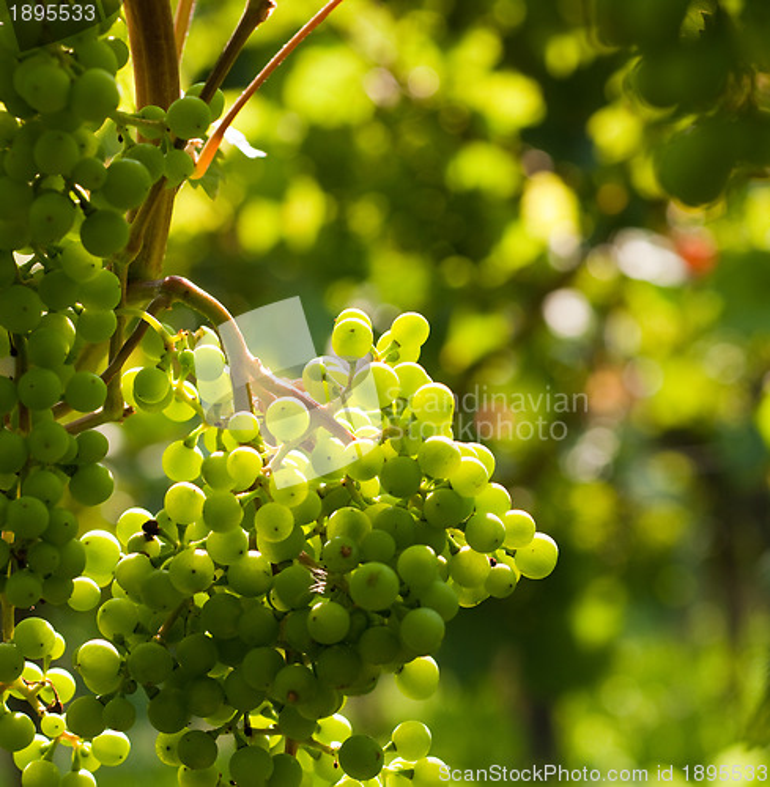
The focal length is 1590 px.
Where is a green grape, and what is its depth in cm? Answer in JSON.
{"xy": [95, 96], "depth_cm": 40.7}
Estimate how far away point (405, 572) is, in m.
0.432
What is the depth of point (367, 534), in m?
0.436
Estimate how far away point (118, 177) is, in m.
0.422
